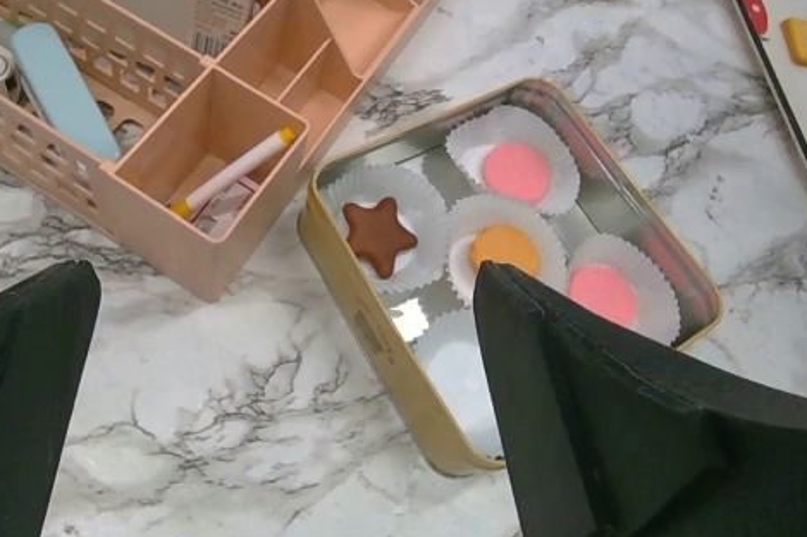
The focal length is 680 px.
Question: Taking x to grow rightward, would the offset dx = x_object - x_centre for the pink round cookie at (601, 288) be negative or positive?
Answer: Positive.

Question: Reading across the image the way English is read, which one comes earlier, the pink round cookie or the brown star?
Answer: The brown star.

Question: If I slice the image with a vertical cut through the gripper, which piece, left or right, would not contain the brown star?
Answer: Left.

